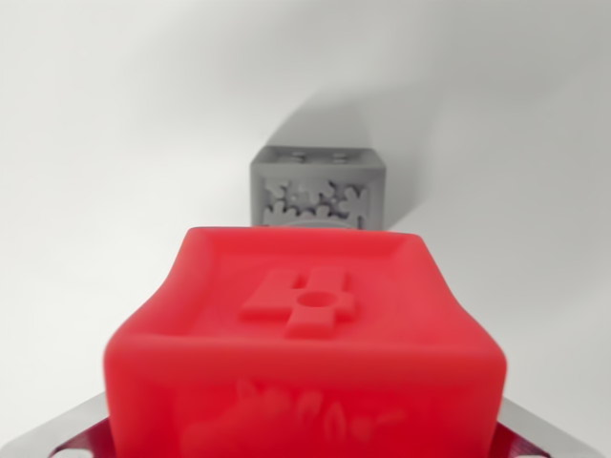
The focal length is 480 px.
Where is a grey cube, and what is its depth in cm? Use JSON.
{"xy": [302, 186], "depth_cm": 19.7}
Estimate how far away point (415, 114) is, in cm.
23.7
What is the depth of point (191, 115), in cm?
23.8
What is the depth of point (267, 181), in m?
0.20
